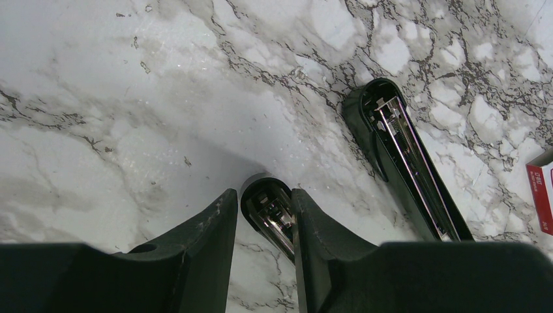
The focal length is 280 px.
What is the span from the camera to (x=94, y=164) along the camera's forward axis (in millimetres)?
149

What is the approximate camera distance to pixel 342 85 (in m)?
0.171

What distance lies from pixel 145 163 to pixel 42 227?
0.210 feet

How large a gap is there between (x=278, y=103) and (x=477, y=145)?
5.96 inches

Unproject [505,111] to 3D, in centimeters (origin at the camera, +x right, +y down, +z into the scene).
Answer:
(16.4, -3.5, 20.3)

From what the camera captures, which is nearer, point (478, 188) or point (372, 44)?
point (372, 44)

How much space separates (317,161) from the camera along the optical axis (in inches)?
7.00

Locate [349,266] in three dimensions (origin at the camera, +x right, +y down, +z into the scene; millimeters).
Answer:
(11, 17, 44)

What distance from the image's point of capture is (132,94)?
14.6cm

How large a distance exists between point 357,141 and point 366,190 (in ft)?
0.114

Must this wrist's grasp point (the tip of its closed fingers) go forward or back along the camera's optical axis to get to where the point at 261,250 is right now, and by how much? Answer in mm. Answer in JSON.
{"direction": "forward", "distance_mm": 33}

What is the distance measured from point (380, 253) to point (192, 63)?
0.472ft

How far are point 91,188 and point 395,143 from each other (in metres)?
0.168

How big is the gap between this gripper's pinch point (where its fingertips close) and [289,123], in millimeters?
47

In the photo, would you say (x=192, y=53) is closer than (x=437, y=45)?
Yes

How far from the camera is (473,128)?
7.87 inches

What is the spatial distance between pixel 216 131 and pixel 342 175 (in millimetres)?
84

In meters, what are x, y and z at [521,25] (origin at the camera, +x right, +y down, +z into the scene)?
(0.165, -0.092, 0.191)

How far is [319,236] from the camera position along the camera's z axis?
83 mm

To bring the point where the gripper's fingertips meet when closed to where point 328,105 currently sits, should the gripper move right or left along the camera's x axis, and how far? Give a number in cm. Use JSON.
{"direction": "right", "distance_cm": 3.7}

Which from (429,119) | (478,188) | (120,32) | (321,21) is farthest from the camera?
(478,188)

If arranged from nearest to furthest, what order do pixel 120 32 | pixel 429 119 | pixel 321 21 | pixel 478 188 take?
pixel 120 32, pixel 321 21, pixel 429 119, pixel 478 188

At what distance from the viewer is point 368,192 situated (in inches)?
7.52

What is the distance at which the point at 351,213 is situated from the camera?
19.1 centimetres

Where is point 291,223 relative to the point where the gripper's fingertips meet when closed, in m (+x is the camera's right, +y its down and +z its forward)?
(0.014, 0.016, 0.008)

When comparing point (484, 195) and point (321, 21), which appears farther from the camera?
point (484, 195)

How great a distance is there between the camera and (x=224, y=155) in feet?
0.538
